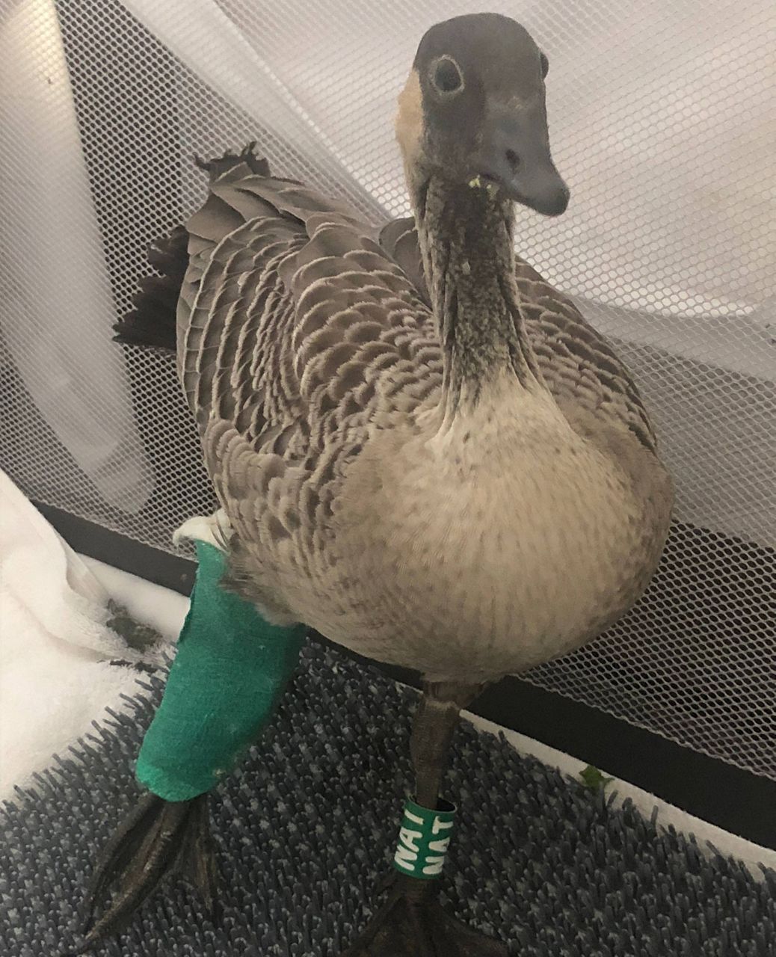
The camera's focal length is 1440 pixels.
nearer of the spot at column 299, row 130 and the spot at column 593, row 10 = spot at column 593, row 10
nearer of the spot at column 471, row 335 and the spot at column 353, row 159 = spot at column 471, row 335
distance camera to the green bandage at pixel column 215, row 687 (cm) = 63
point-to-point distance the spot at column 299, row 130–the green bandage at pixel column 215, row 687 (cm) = 25
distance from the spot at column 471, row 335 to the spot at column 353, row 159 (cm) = 19
